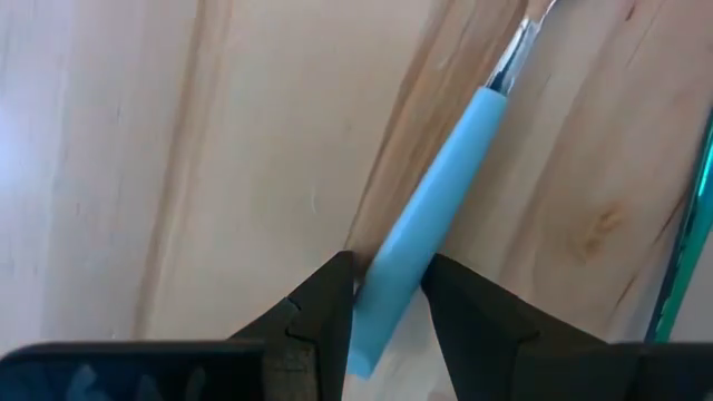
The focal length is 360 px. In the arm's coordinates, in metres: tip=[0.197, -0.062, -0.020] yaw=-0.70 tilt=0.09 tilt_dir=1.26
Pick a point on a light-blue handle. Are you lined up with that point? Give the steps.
Light-blue handle: pixel (429, 212)
Where the gripper would land: (393, 266)
Error right in the picture ≈ 0.008 m
Error up in the picture ≈ 0.021 m
Picture right, in the arm's axes = (cos(yaw), sin(yaw)) = (cos(-0.70), sin(-0.70)) = (0.765, -0.644)
Picture up, in the arm's axes = (-sin(yaw), cos(yaw)) = (0.644, 0.765)
Move = error right × picture right + error up × picture up = 0.008 × (0.765, -0.644) + 0.021 × (0.644, 0.765) = (0.020, 0.011) m
Target = tip + move = (0.197, -0.062) + (0.020, 0.011) = (0.217, -0.051) m
Distance to move = √(0.020² + 0.011²) = 0.023 m
Lined up (within 0.02 m)? 0.023 ≥ 0.02, so no
